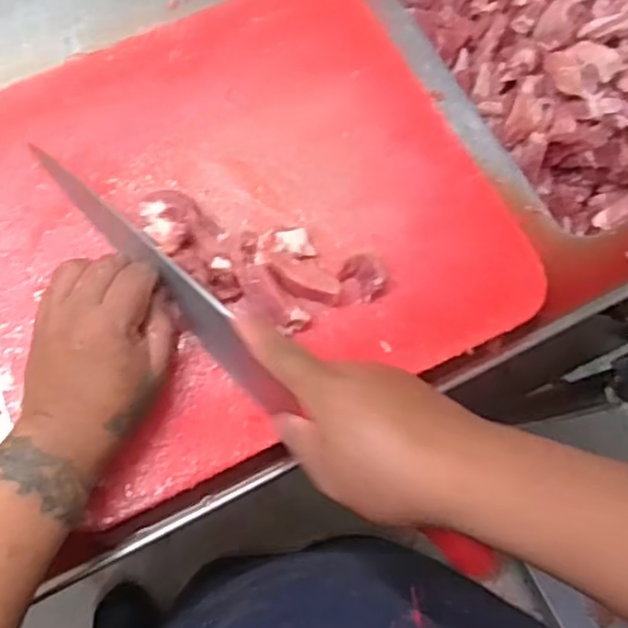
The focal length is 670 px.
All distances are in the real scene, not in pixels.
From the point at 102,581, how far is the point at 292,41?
1.061 m

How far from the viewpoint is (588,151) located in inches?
29.27

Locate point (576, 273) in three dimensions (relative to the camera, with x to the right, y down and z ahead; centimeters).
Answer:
(19.7, -3.5, 56.0)

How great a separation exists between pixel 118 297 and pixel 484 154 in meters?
0.338

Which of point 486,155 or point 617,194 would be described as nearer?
point 486,155

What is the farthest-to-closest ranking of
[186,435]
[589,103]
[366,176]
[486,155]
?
1. [589,103]
2. [486,155]
3. [366,176]
4. [186,435]

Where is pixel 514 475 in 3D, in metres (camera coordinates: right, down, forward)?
(0.092, 0.075, 0.347)

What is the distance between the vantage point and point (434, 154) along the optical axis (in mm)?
539

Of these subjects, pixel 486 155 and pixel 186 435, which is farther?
pixel 486 155

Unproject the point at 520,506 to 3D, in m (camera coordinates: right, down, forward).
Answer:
(0.093, 0.088, 0.345)

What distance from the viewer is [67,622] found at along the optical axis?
120.2cm

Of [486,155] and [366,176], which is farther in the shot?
[486,155]

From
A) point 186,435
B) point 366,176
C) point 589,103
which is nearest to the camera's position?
point 186,435

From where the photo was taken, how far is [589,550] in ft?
1.089

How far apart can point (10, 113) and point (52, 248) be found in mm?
121

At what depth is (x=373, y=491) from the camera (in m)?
0.380

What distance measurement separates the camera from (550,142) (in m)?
0.756

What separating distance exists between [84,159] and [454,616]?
389 mm

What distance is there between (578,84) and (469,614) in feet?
1.825

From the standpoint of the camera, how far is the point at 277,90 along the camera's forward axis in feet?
1.740

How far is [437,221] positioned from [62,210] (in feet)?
0.935

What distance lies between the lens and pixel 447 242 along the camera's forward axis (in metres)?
0.528

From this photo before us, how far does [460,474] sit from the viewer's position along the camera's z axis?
1.183ft
